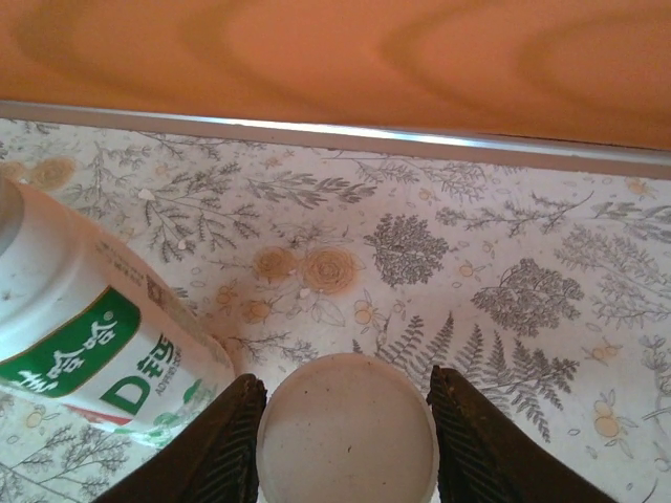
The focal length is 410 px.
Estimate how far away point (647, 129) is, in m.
0.343
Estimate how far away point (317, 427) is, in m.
0.085
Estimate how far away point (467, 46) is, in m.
0.310
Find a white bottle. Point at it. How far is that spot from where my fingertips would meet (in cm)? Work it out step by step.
Where the fingertips would meet: pixel (345, 392), depth ≈ 9.6 cm
White bottle: pixel (99, 340), depth ≈ 12.7 cm
Ahead = object depth − fingertip depth = 12.7 − 9.6 = 3.1 cm
Right of the fingertips ≈ -7.7 cm
Down from the fingertips ≈ -0.6 cm
Straight-line distance = √(ahead² + right² + down²) = √(3.1² + (-7.7)² + (-0.6)²) = 8.3 cm
